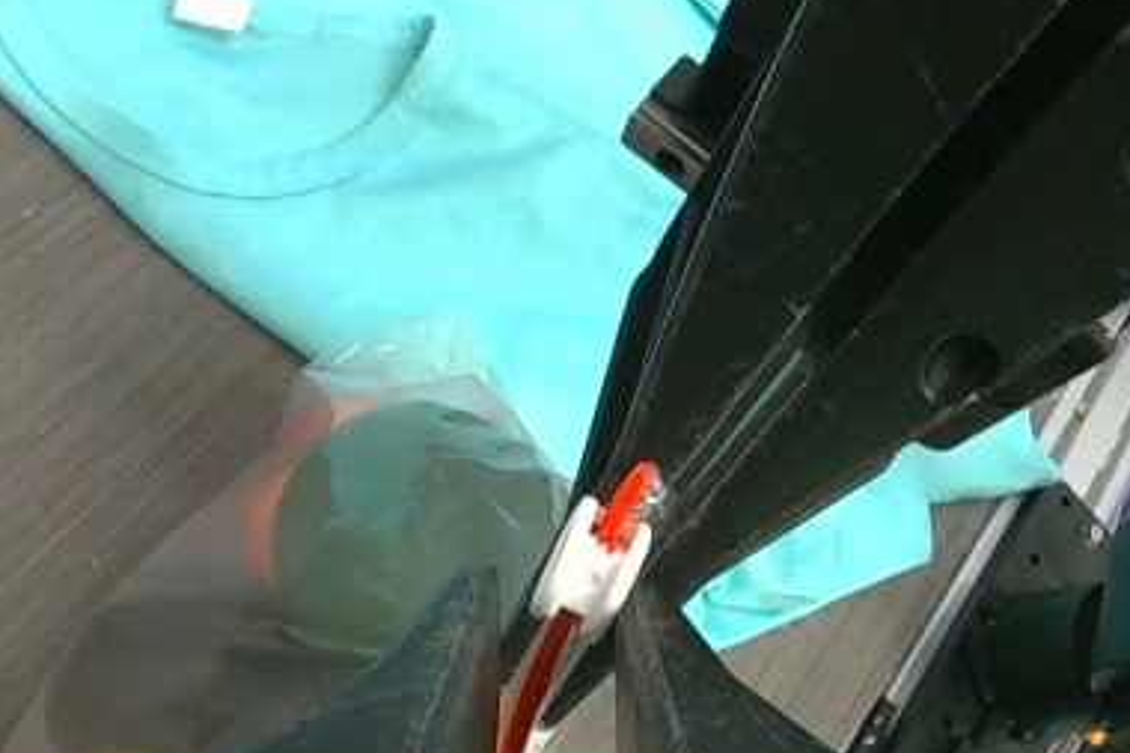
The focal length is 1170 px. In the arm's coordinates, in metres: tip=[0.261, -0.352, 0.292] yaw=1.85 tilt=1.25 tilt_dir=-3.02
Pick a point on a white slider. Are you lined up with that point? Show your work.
White slider: at (584, 566)
Going straight down, the gripper lands at: (534, 603)
Offset right in the picture ≈ 0.004 m
Offset up in the picture ≈ 0.004 m
Picture right, in the arm's axes = (cos(yaw), sin(yaw)) = (cos(1.85), sin(1.85)) = (-0.276, 0.961)
Picture up, in the arm's axes = (-sin(yaw), cos(yaw)) = (-0.961, -0.276)
Move = offset right × picture right + offset up × picture up = 0.004 × (-0.276, 0.961) + 0.004 × (-0.961, -0.276) = (-0.005, 0.003) m
Target = tip + move = (0.261, -0.352) + (-0.005, 0.003) = (0.256, -0.349) m
Length of the move = √((-0.005)² + 0.003²) = 0.006 m
Lined up (within 0.02 m)? 0.006 < 0.02, so yes
